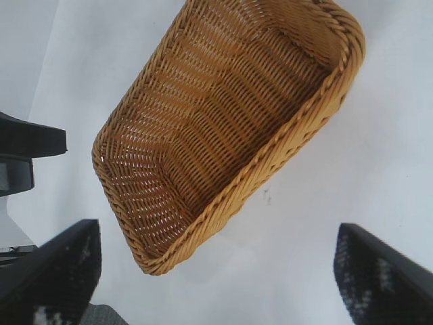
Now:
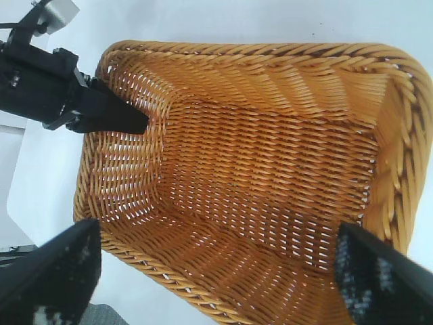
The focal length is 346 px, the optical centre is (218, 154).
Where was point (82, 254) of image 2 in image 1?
on the gripper
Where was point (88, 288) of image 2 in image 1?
on the gripper
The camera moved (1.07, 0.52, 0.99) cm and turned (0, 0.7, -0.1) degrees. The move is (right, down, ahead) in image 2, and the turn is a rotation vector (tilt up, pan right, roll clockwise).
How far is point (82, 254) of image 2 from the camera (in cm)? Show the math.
In image 1: it moves with the camera, so can't triangulate
Depth by eye ≈ 10.6 cm
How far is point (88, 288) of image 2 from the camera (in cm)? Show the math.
In image 1: it moves with the camera, so can't triangulate
Depth by eye ≈ 11.2 cm
